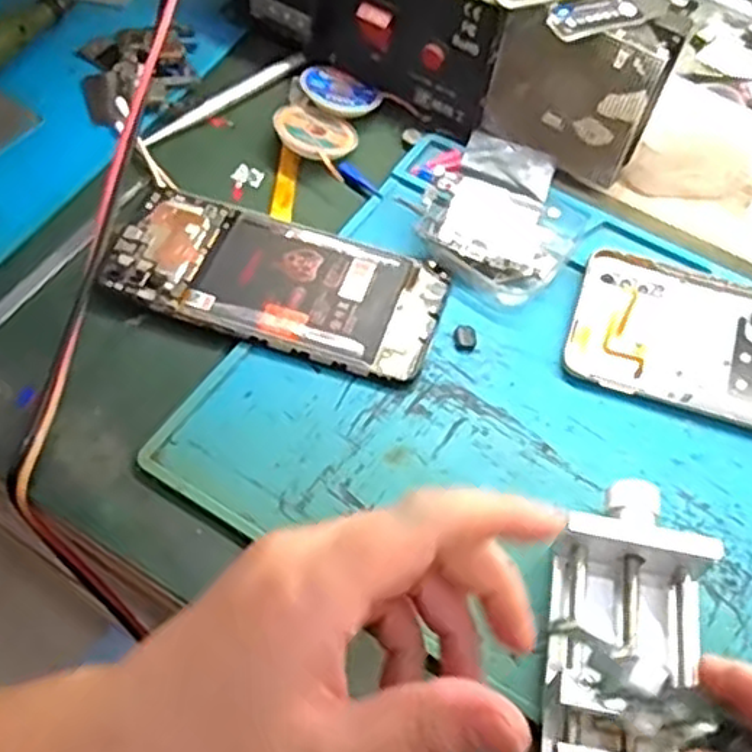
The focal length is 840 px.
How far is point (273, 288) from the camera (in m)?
0.398
